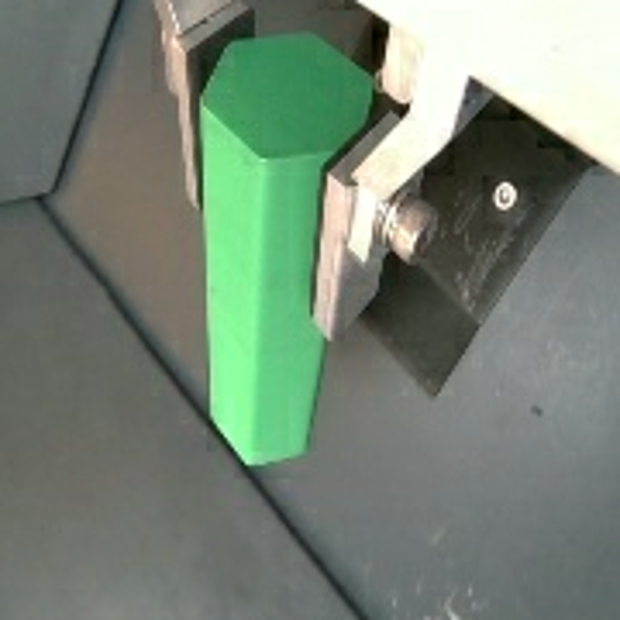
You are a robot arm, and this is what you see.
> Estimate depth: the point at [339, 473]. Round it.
I'd estimate 33 cm.
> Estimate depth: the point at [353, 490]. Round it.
I'd estimate 33 cm.
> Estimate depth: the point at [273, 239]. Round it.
I'd estimate 12 cm.
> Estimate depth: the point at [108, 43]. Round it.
I'd estimate 36 cm.
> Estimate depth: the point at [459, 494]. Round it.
I'd estimate 31 cm.
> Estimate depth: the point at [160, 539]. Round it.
I'd estimate 33 cm.
